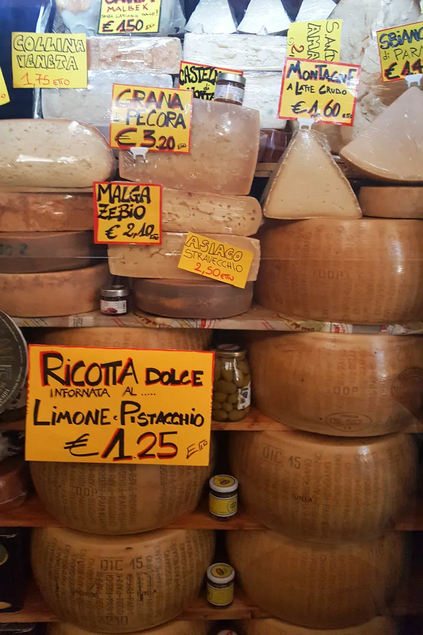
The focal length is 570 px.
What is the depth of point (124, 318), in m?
1.25
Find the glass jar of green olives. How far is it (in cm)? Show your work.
Position in the image: (231, 383)
Endpoints: (231, 344), (231, 420)
Size in the image = 420 - 344 = 76 px
Physical size ~ 17.8 cm
Distance from the camera = focal length * physical size / size in the image = 570 * 17.8 / 76 = 133.5 cm
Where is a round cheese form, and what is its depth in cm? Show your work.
Position in the image: (323, 483)
Endpoints: (232, 473), (412, 488)
Size in the image = sqrt((412 - 232)**2 + (488 - 473)**2) = 181 px
Physical size ~ 41.1 cm
Distance from the camera = focal length * physical size / size in the image = 570 * 41.1 / 181 = 129.4 cm
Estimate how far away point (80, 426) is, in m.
1.22
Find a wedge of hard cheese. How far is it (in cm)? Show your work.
Position in the image: (171, 257)
Endpoints: (108, 262), (259, 250)
Size in the image = sqrt((259 - 108)**2 + (262 - 250)**2) = 151 px
Physical size ~ 33.5 cm
Distance from the camera = focal length * physical size / size in the image = 570 * 33.5 / 151 = 126.5 cm
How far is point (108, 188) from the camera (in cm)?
119.4
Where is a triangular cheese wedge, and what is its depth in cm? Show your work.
Position in the image: (308, 183)
Endpoints: (283, 154), (341, 218)
Size in the image = sqrt((341 - 283)**2 + (218 - 154)**2) = 86 px
Physical size ~ 18.9 cm
Distance from the camera = focal length * physical size / size in the image = 570 * 18.9 / 86 = 125.3 cm
